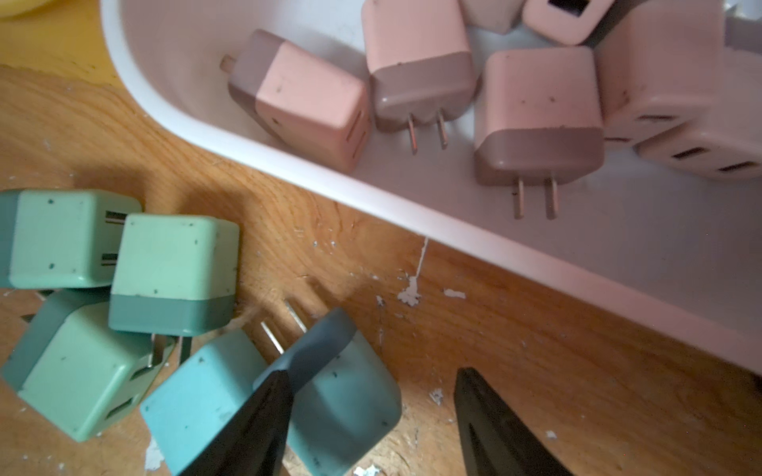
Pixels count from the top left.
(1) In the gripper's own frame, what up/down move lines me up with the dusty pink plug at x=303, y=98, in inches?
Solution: It's 3.4 in up.
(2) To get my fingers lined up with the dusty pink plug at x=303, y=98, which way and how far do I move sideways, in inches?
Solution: Should be 1.0 in to the left.
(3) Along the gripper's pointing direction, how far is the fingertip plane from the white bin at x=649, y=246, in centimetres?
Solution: Roughly 4.2 cm ahead of the tips.
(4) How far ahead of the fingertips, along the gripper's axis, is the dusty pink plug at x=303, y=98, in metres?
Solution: 0.038 m.
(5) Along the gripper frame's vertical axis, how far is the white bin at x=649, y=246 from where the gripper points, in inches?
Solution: It's 1.1 in up.
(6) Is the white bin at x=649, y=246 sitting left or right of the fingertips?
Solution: Looks like right.
